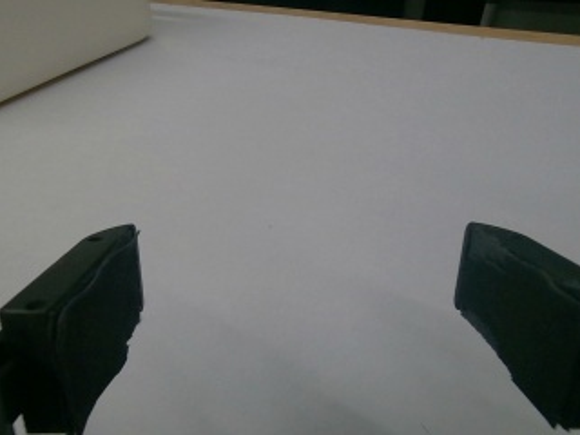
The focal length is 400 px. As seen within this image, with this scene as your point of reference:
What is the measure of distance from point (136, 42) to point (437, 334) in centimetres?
41.0

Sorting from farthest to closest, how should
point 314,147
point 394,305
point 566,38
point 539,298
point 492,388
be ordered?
point 566,38 → point 314,147 → point 394,305 → point 492,388 → point 539,298

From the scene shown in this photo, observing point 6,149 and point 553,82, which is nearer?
point 6,149

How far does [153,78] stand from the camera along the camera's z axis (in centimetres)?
33.3

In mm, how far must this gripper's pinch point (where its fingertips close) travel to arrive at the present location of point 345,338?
52

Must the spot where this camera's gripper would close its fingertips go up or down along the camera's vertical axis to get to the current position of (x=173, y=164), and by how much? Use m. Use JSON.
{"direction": "up", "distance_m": 0.039}

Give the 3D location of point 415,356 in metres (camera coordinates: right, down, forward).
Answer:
(0.043, 0.048, 0.139)

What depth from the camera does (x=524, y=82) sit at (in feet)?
0.97

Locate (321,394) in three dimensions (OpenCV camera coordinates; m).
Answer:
(0.010, 0.058, 0.129)

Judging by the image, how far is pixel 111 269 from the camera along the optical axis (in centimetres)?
7.6

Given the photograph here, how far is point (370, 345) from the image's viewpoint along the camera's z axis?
0.14m

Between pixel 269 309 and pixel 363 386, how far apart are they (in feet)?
0.15

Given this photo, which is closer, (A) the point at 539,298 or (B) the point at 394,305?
(A) the point at 539,298

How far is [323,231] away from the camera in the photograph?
186mm

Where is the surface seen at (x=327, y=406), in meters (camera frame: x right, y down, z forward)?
(0.012, 0.060, 0.126)

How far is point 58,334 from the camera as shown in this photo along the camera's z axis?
0.06 m

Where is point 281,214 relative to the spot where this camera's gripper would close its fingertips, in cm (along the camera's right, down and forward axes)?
(-0.6, -0.8, 8.3)

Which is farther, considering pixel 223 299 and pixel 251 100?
pixel 251 100

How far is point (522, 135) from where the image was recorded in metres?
0.24

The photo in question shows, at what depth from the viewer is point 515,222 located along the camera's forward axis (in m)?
0.19

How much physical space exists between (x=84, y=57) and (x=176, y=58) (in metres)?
0.08

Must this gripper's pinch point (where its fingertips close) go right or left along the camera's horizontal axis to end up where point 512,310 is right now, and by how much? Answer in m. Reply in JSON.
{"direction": "right", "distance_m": 0.042}

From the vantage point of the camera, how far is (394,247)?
0.18 m

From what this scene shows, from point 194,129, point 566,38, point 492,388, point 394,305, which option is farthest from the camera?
point 566,38

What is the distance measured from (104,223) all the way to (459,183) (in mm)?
185

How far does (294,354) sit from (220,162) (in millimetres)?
130
